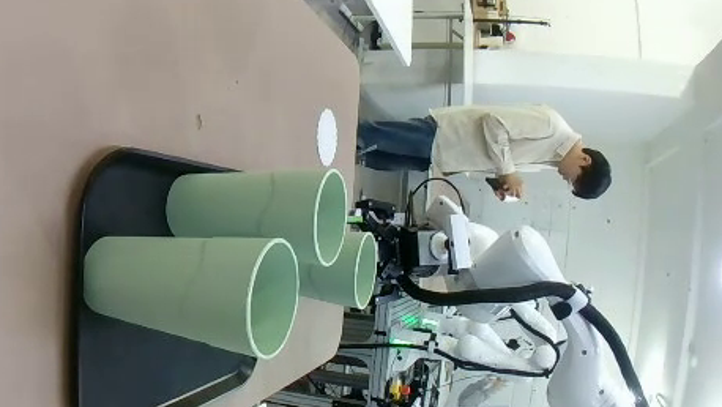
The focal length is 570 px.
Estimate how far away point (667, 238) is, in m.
3.849
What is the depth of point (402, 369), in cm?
253.3
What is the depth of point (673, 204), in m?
3.705
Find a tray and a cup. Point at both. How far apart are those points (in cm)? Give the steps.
Tray: pixel (137, 377), depth ≈ 52.3 cm
Cup: pixel (223, 291), depth ≈ 37.3 cm
Offset in the image plane ≈ 13.8 cm
Depth offset = 52.3 - 37.3 = 15.0 cm
Distance = √(offset in the image plane² + depth offset²) = √(13.8² + 15.0²) = 20.4 cm
